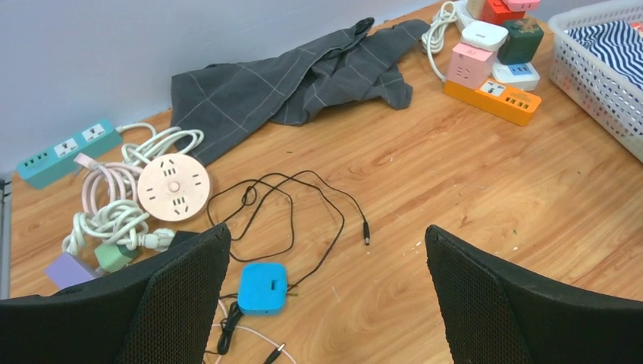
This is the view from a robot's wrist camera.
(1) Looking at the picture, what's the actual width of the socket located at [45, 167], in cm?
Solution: 5.4 cm
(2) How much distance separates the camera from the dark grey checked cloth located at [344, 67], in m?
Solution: 0.607 m
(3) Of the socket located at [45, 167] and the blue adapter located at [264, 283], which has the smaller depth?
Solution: the blue adapter
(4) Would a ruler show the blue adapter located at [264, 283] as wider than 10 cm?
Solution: no
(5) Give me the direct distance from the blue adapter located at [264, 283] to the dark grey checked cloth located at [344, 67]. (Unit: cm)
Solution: 41.1 cm
